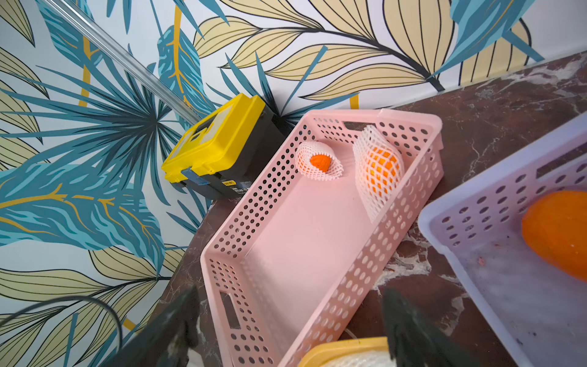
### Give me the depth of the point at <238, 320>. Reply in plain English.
It's about 293 millimetres away.

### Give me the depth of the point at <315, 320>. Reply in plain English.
It's about 194 millimetres away.

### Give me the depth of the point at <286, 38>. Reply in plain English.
It's about 398 millimetres away.

